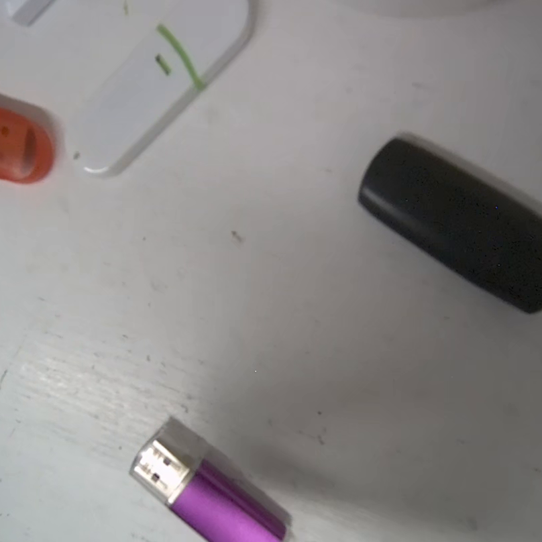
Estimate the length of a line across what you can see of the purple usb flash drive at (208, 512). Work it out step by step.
Physical size ≈ 1.7 cm
Opposite edges: (194, 529), (235, 483)
Size in pixels = √((235 - 194)² + (529 - 483)²) = 62 px
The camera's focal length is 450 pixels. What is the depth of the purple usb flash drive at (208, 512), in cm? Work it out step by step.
Distance from the camera = focal length × physical size / size in pixels = 450 × 1.7 / 62 = 12.3 cm
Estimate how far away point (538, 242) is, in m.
0.106
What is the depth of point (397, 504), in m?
0.130
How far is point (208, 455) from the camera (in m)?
0.136
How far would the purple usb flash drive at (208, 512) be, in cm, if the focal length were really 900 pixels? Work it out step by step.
Distance from the camera = focal length × physical size / size in pixels = 900 × 1.7 / 62 = 24.7 cm
